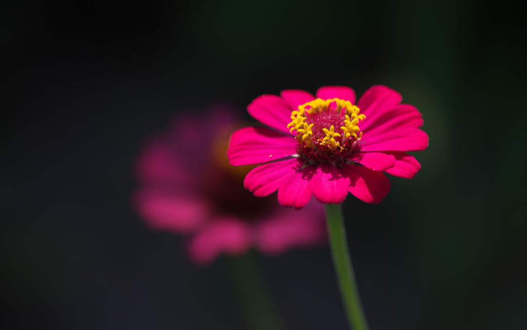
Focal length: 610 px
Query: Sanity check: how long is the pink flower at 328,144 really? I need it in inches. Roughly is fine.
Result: 2 inches
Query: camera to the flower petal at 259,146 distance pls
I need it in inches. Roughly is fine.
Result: 7 inches
